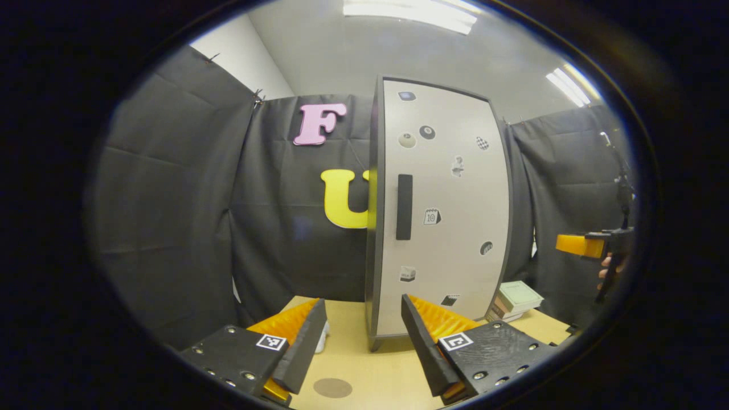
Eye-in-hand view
Q: Guess how far the spot at pixel (216, 188) is from the lens.
[A] 37 centimeters
[B] 20 centimeters
[C] 71 centimeters
A: [C] 71 centimeters
Q: Who's closer to the camera, the spot at pixel (392, 155) or the spot at pixel (246, 111)?
[A] the spot at pixel (392, 155)
[B] the spot at pixel (246, 111)
A: [A] the spot at pixel (392, 155)
Q: Guess how far the spot at pixel (492, 97) is from the lens.
[A] 76 centimeters
[B] 109 centimeters
[C] 156 centimeters
[D] 53 centimeters
A: [C] 156 centimeters
Q: How far away does the spot at pixel (380, 102) sit from the point where this was shot?
[A] 74 centimeters
[B] 42 centimeters
[C] 131 centimeters
[D] 24 centimeters
A: [B] 42 centimeters
Q: What is the distance between the camera and the spot at pixel (448, 291)?
[A] 42 centimeters
[B] 64 centimeters
A: [A] 42 centimeters
